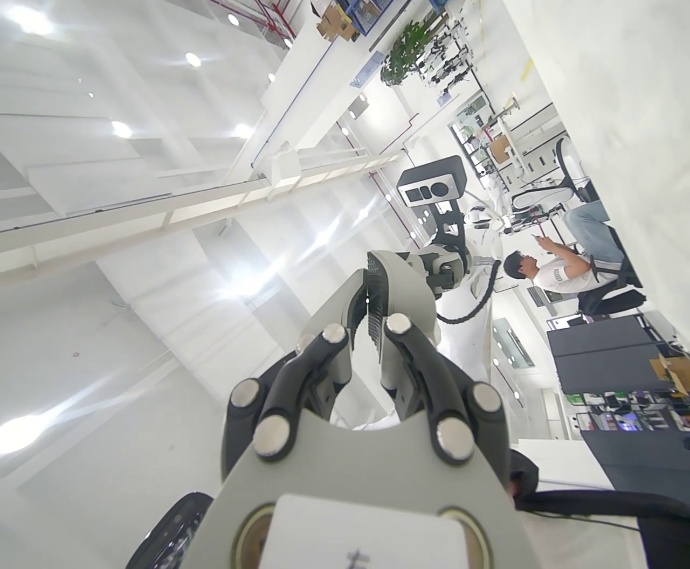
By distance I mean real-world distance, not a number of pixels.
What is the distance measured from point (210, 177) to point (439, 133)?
18.105ft

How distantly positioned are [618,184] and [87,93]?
240.33 inches

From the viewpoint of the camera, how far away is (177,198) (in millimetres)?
4148

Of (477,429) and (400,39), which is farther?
(400,39)

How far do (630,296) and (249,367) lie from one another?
5677 mm

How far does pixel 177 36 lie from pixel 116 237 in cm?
388.6

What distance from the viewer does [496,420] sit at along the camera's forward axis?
0.064 meters

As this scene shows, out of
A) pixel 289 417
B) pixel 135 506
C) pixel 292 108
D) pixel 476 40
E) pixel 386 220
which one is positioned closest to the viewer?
pixel 289 417

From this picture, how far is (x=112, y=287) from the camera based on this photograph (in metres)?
4.023

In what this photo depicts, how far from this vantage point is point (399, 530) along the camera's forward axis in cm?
4.5

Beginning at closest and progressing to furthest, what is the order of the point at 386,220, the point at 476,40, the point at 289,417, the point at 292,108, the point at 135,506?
the point at 289,417 < the point at 135,506 < the point at 476,40 < the point at 292,108 < the point at 386,220

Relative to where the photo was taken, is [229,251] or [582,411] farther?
[229,251]

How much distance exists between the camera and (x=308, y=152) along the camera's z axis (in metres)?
6.347

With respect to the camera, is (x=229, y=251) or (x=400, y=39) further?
(x=229, y=251)

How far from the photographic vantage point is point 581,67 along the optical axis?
20.1cm

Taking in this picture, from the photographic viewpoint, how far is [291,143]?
554.1 centimetres

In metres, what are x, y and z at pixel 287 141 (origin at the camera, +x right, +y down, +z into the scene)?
(-1.817, -2.888, 5.548)

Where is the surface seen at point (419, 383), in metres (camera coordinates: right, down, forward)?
(0.016, 0.036, 0.072)

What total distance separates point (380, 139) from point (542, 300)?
5935mm

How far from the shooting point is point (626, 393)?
369.1cm

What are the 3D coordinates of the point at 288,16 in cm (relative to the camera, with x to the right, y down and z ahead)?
(-178.5, -575.0, 555.1)

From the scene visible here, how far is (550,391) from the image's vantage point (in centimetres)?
650.1

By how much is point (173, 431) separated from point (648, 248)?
591.9cm
